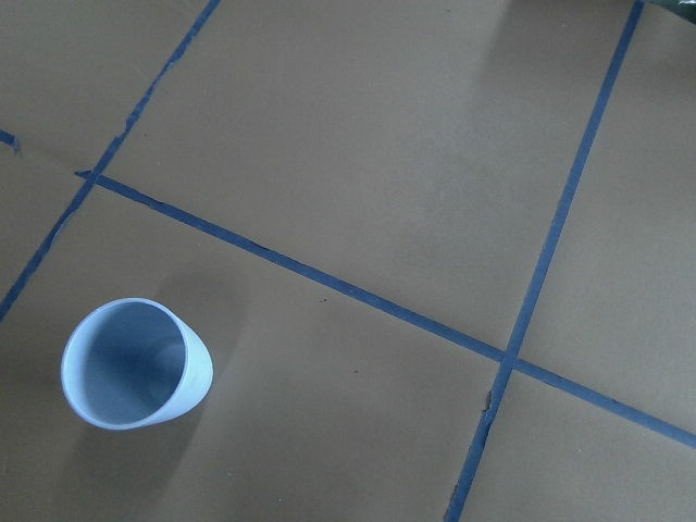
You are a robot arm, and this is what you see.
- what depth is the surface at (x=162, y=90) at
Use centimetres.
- 48.6 cm
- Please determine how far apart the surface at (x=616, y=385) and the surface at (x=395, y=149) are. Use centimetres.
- 27.2 cm
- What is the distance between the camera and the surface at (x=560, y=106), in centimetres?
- 47.9 cm
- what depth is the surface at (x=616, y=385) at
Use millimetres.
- 400 mm
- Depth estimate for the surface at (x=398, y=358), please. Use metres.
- 0.407 m
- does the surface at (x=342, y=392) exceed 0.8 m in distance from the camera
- no
